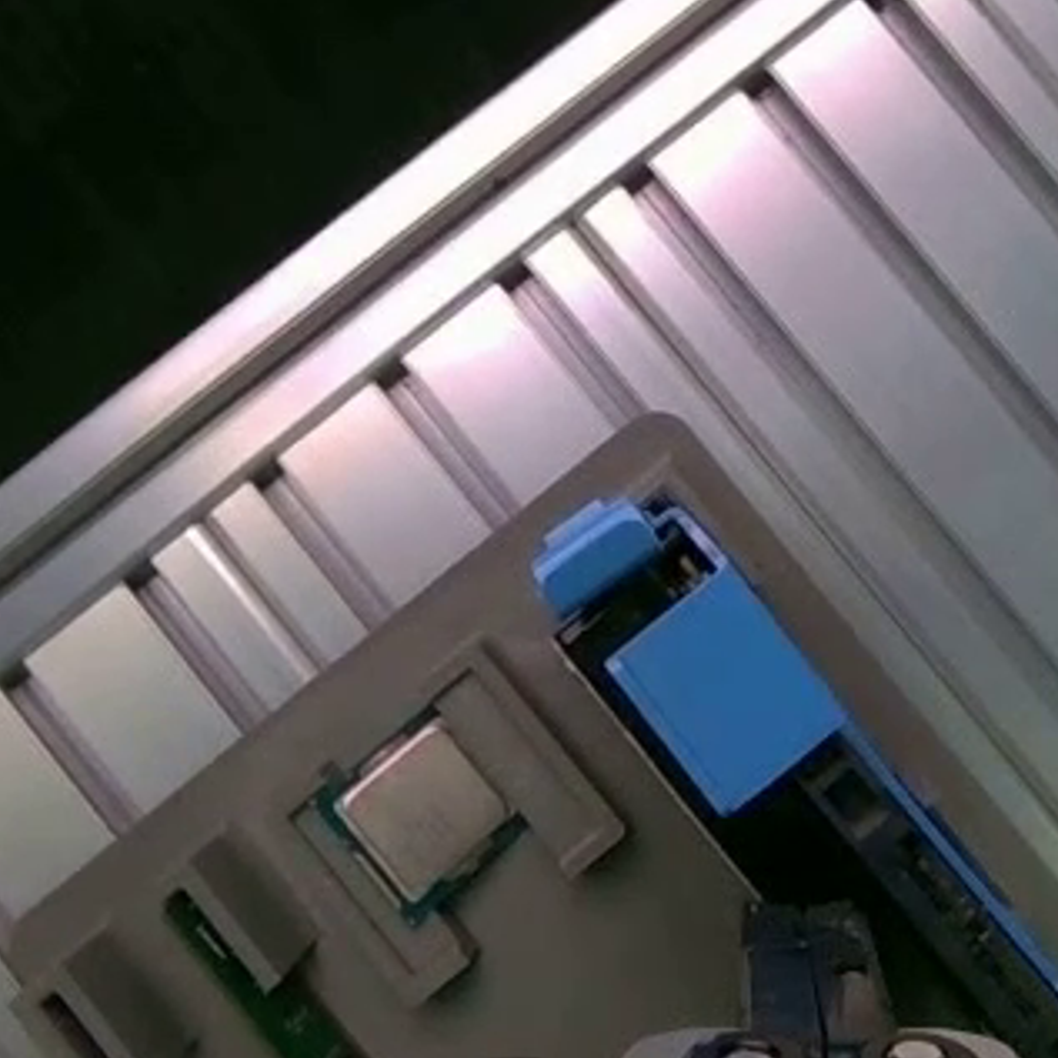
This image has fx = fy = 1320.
Q: Guess how far the processor chip is from the lens. Give it in cm.
A: 30.6
Q: I need the width of the processor chip. Give it in cm.
A: 3.1
